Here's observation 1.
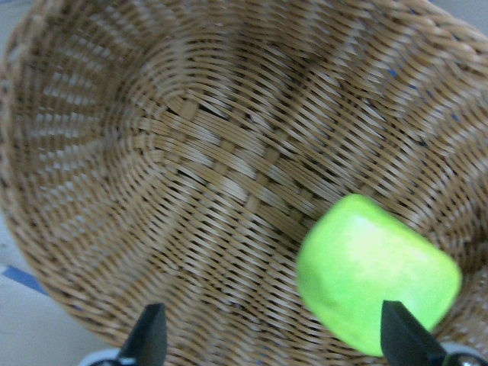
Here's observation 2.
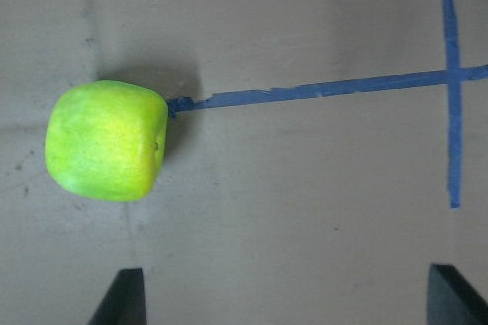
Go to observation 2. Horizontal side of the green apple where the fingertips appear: right
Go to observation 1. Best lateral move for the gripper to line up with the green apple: right.
